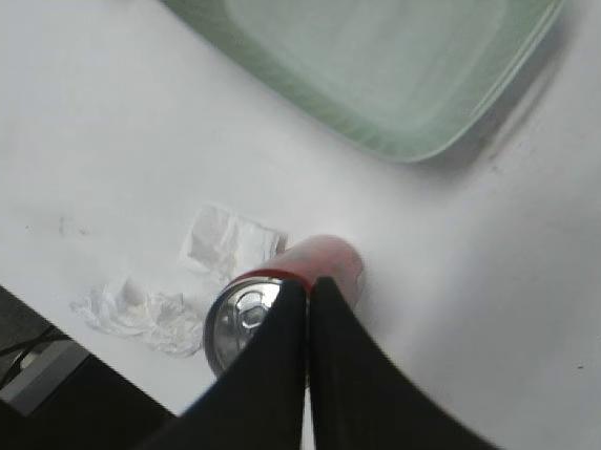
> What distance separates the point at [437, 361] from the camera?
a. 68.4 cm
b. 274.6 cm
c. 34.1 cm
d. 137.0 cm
c
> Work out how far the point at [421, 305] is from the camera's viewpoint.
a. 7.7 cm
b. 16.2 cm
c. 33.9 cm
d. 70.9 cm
c
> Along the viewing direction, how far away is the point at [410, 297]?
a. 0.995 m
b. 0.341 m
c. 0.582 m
b
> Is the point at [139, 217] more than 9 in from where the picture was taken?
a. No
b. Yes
b
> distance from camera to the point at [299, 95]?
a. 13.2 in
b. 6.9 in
a
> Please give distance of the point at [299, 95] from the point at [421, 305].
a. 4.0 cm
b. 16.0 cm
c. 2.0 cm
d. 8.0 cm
b
